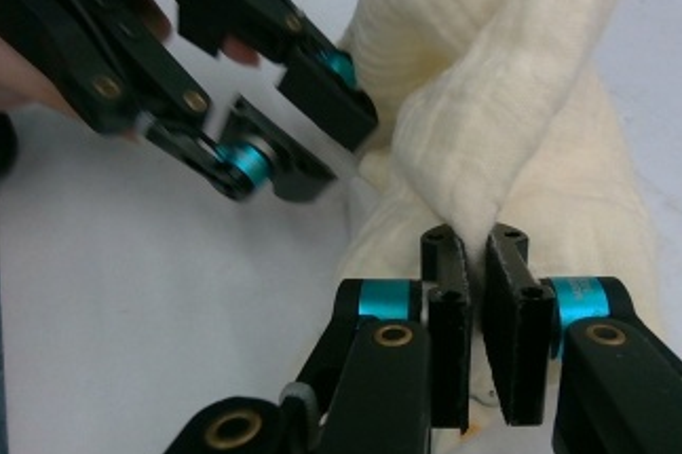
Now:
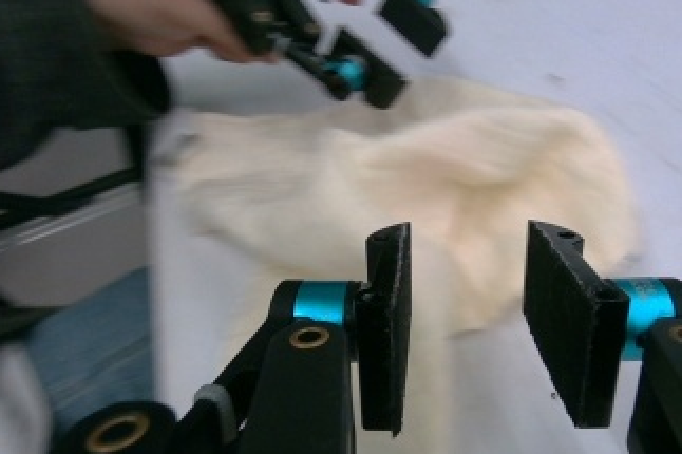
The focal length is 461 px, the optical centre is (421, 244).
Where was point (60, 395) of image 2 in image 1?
out of view
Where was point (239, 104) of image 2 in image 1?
hidden
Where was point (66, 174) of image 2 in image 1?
out of view
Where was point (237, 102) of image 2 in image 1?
hidden
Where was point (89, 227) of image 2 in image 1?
out of view
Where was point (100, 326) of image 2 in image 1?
out of view
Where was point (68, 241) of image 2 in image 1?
out of view
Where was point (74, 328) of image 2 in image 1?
out of view
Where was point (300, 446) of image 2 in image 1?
on the gripper
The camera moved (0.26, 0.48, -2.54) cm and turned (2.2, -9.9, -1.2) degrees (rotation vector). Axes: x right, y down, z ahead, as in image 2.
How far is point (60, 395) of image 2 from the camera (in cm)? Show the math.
In image 1: out of view, so can't triangulate
Depth ≈ 30.4 cm
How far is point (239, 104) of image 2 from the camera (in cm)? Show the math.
In image 1: hidden, so can't triangulate
Depth ≈ 33.2 cm
